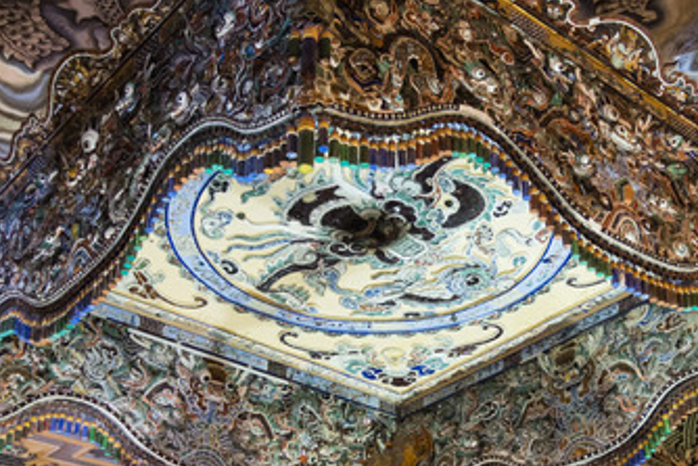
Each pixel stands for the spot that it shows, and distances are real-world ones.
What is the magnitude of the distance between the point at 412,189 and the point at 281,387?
205 cm

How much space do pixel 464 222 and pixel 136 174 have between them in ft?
4.88

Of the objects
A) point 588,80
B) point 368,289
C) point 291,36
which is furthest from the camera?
point 368,289

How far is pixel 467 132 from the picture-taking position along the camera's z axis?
141 inches

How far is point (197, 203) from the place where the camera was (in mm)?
4678

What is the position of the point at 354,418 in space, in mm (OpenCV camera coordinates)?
(34, 1094, 6264)

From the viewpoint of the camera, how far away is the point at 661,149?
14.5ft

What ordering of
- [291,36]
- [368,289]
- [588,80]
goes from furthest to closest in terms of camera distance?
[368,289], [588,80], [291,36]

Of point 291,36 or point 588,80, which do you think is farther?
point 588,80

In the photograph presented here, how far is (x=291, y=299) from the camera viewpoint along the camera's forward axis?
5.42 meters

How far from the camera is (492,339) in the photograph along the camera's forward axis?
5695 millimetres

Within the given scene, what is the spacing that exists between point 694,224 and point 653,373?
1202mm

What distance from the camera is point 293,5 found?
351cm

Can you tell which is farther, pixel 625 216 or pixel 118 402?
pixel 118 402

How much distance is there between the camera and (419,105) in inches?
138

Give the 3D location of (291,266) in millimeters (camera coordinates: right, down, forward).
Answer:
(-267, 163, 5132)

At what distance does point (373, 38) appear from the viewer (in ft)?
11.7

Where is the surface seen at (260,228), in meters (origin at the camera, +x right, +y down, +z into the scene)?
(-0.39, -0.01, 4.87)

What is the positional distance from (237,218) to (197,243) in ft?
0.97

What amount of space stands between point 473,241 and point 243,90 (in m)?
1.67

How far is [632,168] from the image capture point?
13.8 feet

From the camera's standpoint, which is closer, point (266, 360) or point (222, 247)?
point (222, 247)

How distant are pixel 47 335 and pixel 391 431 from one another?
2535mm
